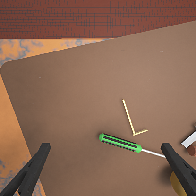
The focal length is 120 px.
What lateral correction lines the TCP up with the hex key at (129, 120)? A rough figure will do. 4 cm to the right
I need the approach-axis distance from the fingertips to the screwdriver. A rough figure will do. approx. 4 cm
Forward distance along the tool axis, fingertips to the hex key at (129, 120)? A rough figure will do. approx. 6 cm
